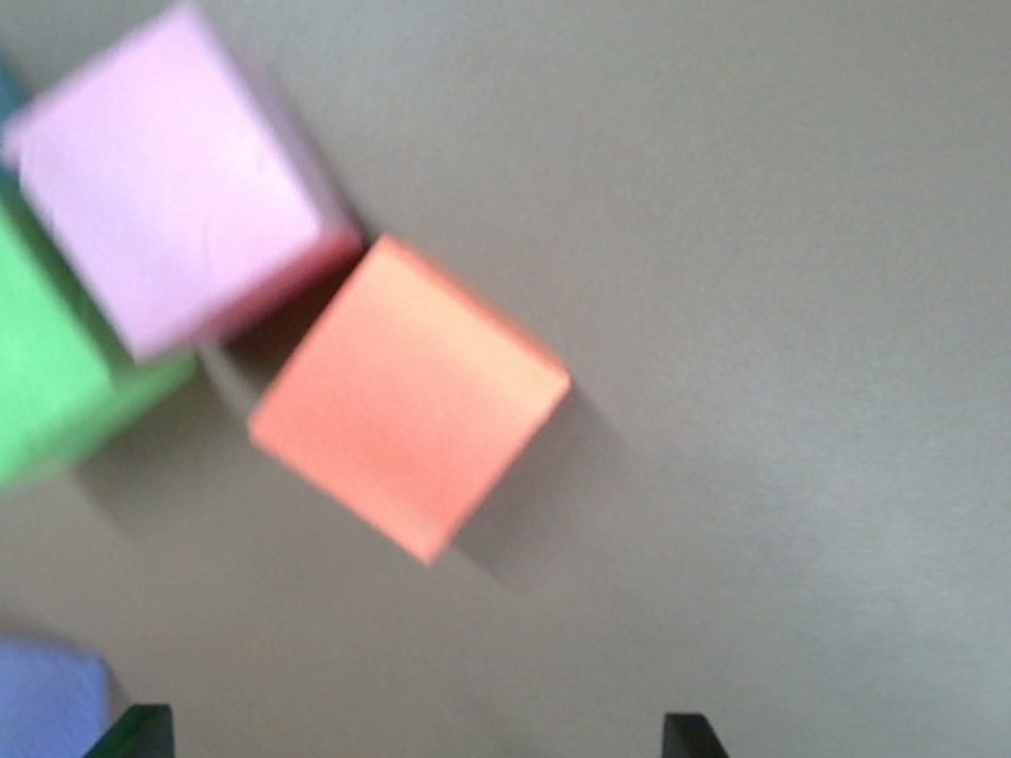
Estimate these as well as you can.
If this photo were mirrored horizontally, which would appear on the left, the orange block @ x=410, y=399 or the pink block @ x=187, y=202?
The orange block
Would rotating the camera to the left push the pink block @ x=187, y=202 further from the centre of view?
No
